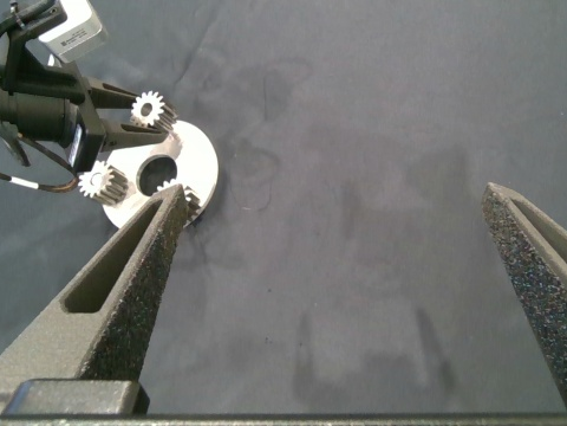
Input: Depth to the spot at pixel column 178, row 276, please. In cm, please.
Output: 39.6
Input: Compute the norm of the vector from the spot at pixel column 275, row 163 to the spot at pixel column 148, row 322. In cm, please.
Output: 32.7
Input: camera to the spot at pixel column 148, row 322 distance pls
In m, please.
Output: 0.093
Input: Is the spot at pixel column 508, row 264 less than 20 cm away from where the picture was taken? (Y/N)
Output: Y
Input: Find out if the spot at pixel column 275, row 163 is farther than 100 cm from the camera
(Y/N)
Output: N
